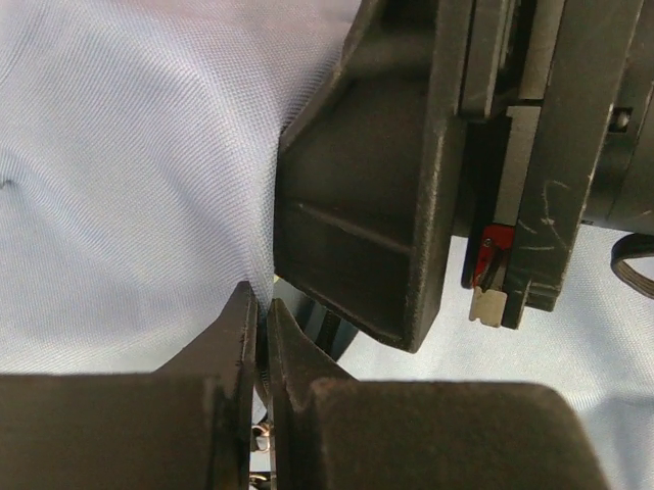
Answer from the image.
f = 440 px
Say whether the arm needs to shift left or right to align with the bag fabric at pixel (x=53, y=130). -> left
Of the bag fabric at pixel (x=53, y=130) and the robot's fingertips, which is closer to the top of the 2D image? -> the bag fabric at pixel (x=53, y=130)
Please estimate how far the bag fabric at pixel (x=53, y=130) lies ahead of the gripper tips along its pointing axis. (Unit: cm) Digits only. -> 5.6
